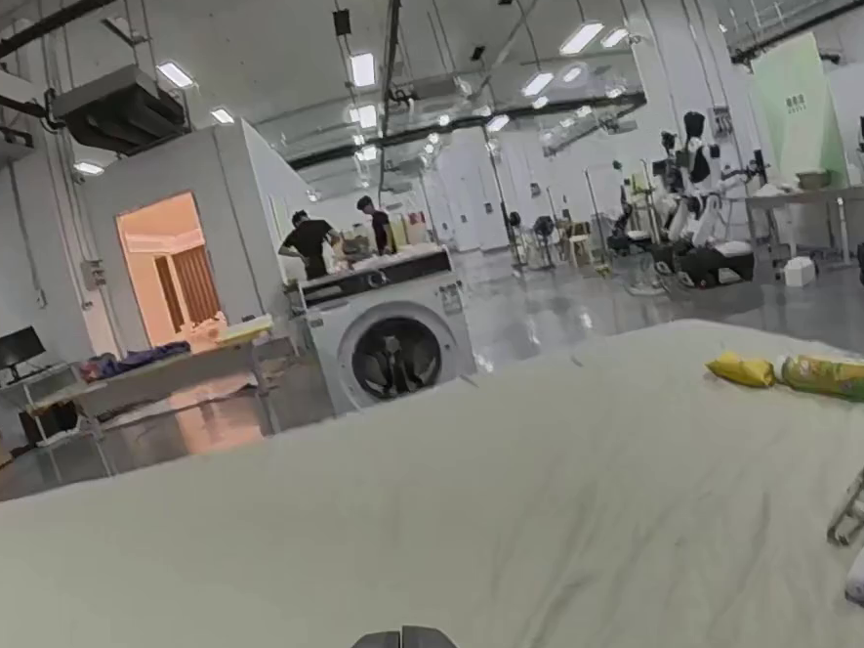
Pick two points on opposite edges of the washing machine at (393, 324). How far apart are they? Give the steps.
Physical size ≈ 59.4 cm
Edge pixels: (316, 350), (462, 302)
Size in the image = sqrt((462 - 316)^2 + (350 - 302)^2) = 154 px
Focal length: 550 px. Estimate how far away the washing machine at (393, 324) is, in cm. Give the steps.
Depth = focal length * physical size / size in the image = 550 * 59.4 / 154 = 212.1 cm
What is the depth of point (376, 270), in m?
2.073
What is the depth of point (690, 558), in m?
0.444
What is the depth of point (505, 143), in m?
7.680
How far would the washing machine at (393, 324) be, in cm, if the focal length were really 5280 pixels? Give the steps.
Depth = focal length * physical size / size in the image = 5280 * 59.4 / 154 = 2036.6 cm
